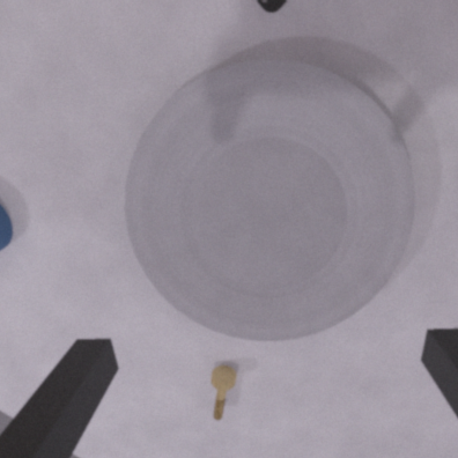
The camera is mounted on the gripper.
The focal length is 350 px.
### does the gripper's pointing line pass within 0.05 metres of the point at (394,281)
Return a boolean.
False

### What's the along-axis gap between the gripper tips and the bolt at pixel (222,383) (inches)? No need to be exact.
6 inches

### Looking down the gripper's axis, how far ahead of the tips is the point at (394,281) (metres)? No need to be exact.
0.17 metres

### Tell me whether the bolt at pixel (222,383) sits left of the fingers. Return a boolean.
True

